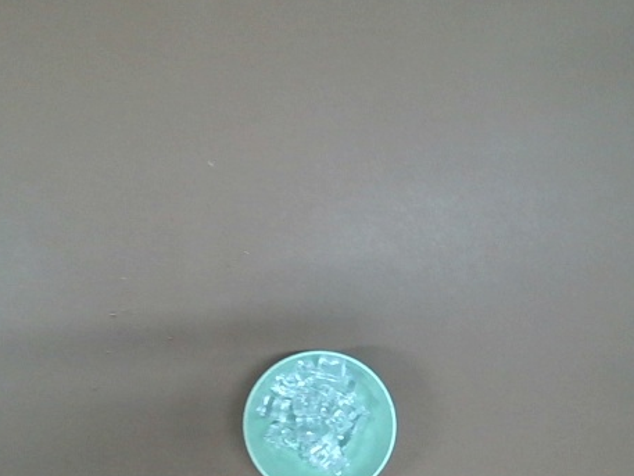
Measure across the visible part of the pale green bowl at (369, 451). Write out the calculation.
True size ≈ 13.6 cm
Opposite edges: (243, 424), (396, 424)
Apparent size = 396 - 243 = 153 px
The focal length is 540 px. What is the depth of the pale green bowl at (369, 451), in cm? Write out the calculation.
Distance from the camera = focal length × true size / apparent size = 540 × 13.6 / 153 = 48.0 cm
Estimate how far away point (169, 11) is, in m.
0.501
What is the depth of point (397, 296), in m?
0.514
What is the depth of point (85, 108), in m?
0.510
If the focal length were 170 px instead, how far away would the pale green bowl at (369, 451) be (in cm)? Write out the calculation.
Distance from the camera = focal length × true size / apparent size = 170 × 13.6 / 153 = 15.1 cm
